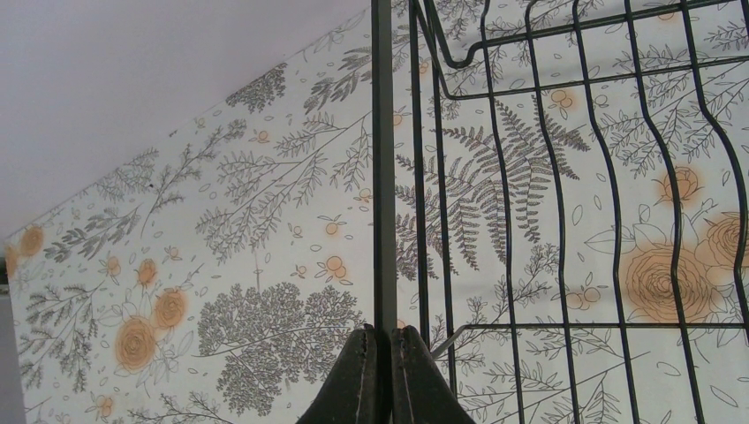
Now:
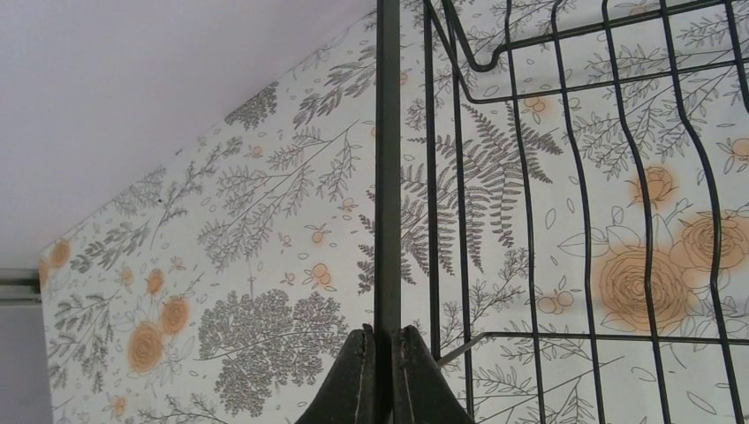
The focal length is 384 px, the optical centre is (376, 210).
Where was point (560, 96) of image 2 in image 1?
[583, 91]
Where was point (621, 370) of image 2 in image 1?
[647, 365]
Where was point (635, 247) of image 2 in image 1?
[661, 245]
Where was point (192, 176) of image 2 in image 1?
[188, 160]
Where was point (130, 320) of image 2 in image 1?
[117, 314]
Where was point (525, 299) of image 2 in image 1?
[552, 295]
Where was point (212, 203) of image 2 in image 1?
[212, 190]
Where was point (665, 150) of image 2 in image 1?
[691, 151]
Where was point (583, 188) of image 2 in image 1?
[614, 185]
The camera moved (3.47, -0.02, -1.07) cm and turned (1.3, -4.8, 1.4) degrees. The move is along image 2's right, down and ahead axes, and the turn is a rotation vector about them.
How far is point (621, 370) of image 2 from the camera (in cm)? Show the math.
Match in image 1: (647, 365)
Lens distortion: small
Without the rotation = (647, 365) rotated by (-1.3, 4.8, -1.4) degrees = (706, 379)
Parallax in x = 706 - 621 = 85 px
Pixels from centre = 706 - 376 = 330 px
Depth = (focal length * move right - pixels from centre * move ahead) / parallax = (384 * 3.47 - 330 * (-1.07)) / 85 = (1332.48 - (-353.1)) / 85 = 1685.58 / 85 = 19.8 cm
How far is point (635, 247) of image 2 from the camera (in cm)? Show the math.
Match in image 1: (661, 245)
Lens distortion: small
Without the rotation = (661, 245) rotated by (-1.3, 4.8, -1.4) degrees = (716, 249)
Parallax in x = 716 - 635 = 81 px
Pixels from centre = 716 - 376 = 340 px
Depth = (focal length * move right - pixels from centre * move ahead) / parallax = (384 * 3.47 - 340 * (-1.07)) / 81 = (1332.48 - (-363.8)) / 81 = 1696.28 / 81 = 20.9 cm
